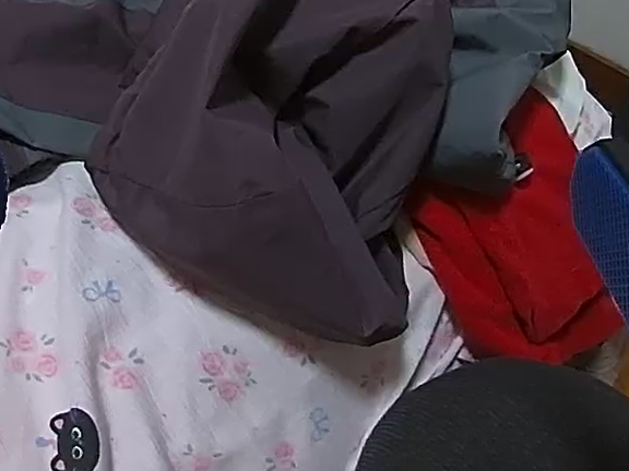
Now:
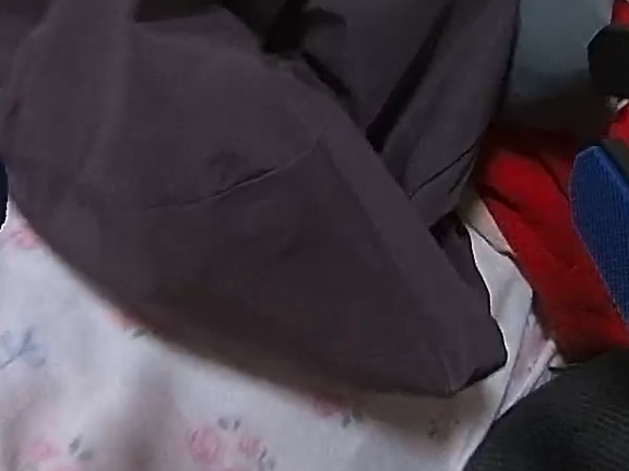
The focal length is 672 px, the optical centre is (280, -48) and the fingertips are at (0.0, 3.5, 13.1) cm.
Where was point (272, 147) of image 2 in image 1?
[275, 180]
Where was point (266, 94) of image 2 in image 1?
[275, 153]
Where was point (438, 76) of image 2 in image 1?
[385, 147]
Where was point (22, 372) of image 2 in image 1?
[105, 305]
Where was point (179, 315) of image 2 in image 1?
[209, 273]
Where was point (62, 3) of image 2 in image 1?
[151, 79]
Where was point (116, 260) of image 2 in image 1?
[177, 237]
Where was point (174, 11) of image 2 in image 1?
[227, 99]
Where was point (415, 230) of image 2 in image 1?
[356, 240]
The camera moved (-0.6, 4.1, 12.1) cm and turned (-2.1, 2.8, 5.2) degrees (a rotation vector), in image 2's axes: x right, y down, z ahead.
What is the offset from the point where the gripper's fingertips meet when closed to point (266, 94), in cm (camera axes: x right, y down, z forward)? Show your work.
Same point in image 1: (275, 153)
Lens distortion: too large to triangulate
Depth by eye ~ 13.5 cm
Right of the camera = (x - centre x) * depth / focal length = (266 - 280) * 13.5 / 672 = -0.3 cm
Down from the camera = (y - centre y) * depth / focal length = (94 - (-48)) * 13.5 / 672 = 2.9 cm
From the fingertips = (right, down, depth) - fingertips = (-0.3, 2.9, 13.5) - (0.0, 3.5, 13.1) = (-0.3, -0.6, 0.4) cm
If I closed now, would that point be between the fingertips? maybe
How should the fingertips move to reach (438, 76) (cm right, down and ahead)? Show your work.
Same point in image 1: (385, 147)
Lens distortion: small
Corrected for the turn = (385, 147) rotated by (2.1, -2.8, -5.2) degrees = (367, 111)
Disparity in x = 367 - 438 = -71 px
Pixels from centre = 367 - 280 = 87 px
Depth = (focal length * move right - pixels from centre * move ahead) / disparity = (672 * (-0.6) - 87 * 12.1) / (-71) = (-403.2 - 1052.7) / (-71) = -1455.9 / (-71) = 20.5 cm
Right of the camera ~ 5.0 cm
Down from the camera ~ 3.9 cm
From the fingertips = (right, down, depth) - fingertips = (5.0, 3.9, 20.5) - (0.0, 3.5, 13.1) = (5.0, 0.4, 7.4) cm
If I closed now, would that point be between the fingertips? no
